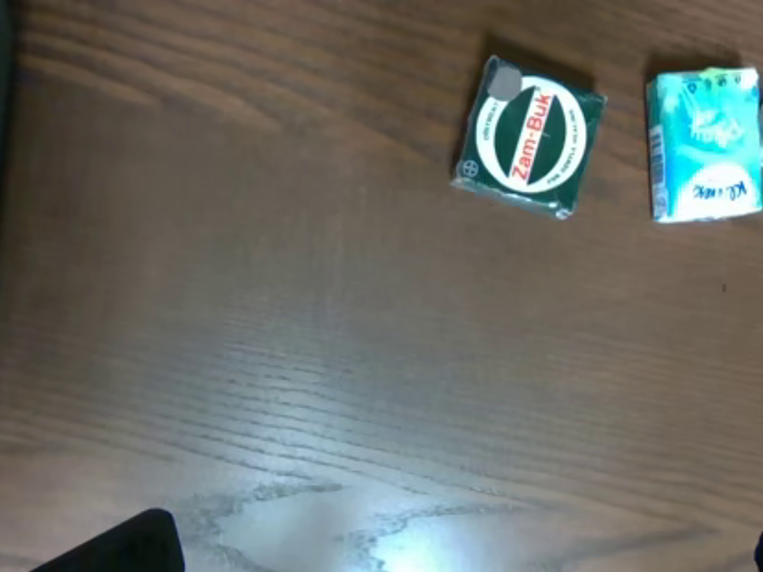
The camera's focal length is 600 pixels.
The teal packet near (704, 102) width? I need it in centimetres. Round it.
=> 5 cm
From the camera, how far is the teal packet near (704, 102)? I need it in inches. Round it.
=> The depth is 12 in.
